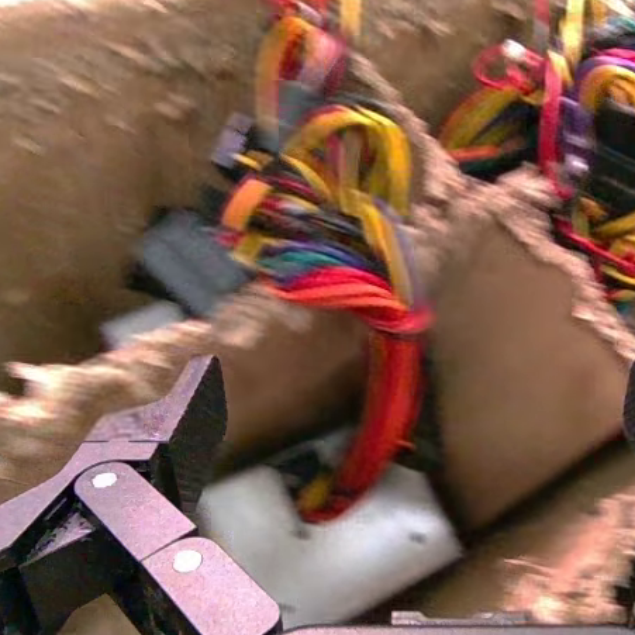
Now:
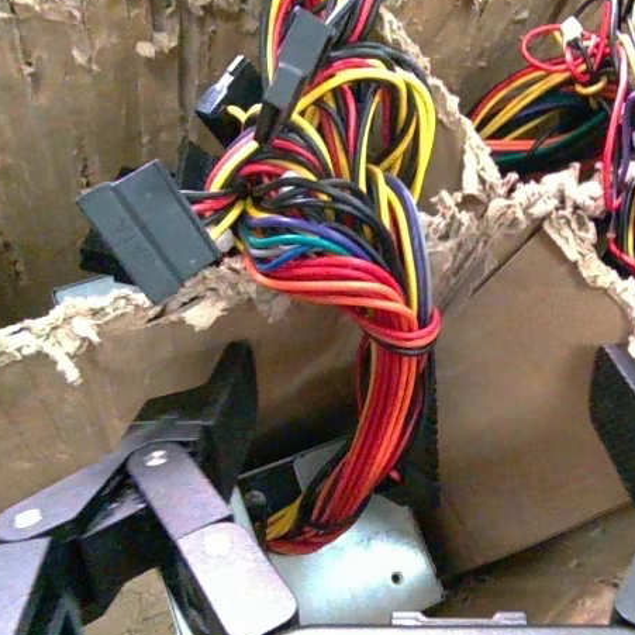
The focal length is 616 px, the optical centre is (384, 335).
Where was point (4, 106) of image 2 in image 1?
[64, 168]
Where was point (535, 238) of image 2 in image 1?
[497, 230]
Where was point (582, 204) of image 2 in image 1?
[532, 197]
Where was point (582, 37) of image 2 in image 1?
[523, 55]
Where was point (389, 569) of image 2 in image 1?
[408, 531]
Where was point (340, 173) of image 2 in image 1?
[330, 199]
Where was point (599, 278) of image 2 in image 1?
[552, 255]
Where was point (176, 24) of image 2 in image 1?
[188, 86]
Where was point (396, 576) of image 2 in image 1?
[416, 536]
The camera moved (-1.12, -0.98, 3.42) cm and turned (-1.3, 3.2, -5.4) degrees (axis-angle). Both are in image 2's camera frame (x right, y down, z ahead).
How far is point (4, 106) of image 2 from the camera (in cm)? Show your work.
Match in image 1: (64, 168)
Lens distortion: small
Corrected for the turn = (64, 168) rotated by (1.3, -3.2, 5.4) degrees = (35, 115)
Shift in x = 35 - 4 = 31 px
Pixels from centre = 35 - 384 = -349 px
Depth = (focal length × move right - pixels from centre × move ahead) / shift = (616 × (-1.12) - (-349) × 3.42) / 31 = (-689.92 - (-1193.58)) / 31 = 503.66 / 31 = 16.2 cm
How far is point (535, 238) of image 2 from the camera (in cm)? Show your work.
Match in image 1: (497, 230)
Lens distortion: small
Corrected for the turn = (497, 230) rotated by (1.3, -3.2, 5.4) degrees = (472, 226)
Shift in x = 472 - 535 = -63 px
Pixels from centre = 472 - 384 = 88 px
Depth = (focal length × move right - pixels from centre × move ahead) / shift = (616 × (-1.12) - 88 × 3.42) / (-63) = (-689.92 - 300.96) / (-63) = -990.88 / (-63) = 15.7 cm
